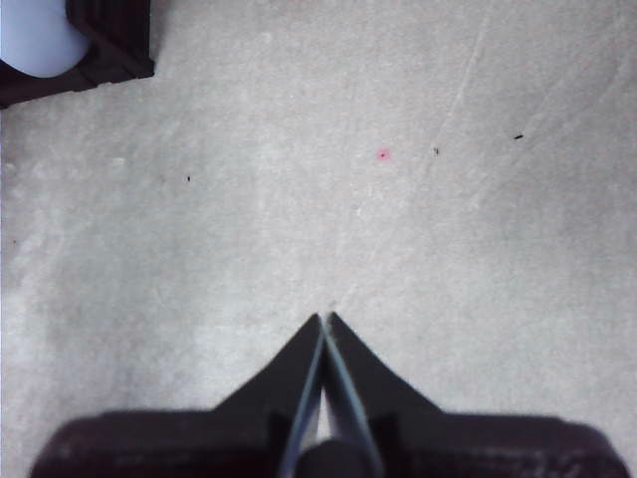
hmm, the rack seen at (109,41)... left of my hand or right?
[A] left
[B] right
A
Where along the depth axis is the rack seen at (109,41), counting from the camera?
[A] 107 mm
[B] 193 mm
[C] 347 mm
C
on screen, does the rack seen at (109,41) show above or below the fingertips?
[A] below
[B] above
B
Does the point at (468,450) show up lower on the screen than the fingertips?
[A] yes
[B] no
A
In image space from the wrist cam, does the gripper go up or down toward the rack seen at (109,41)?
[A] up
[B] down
A
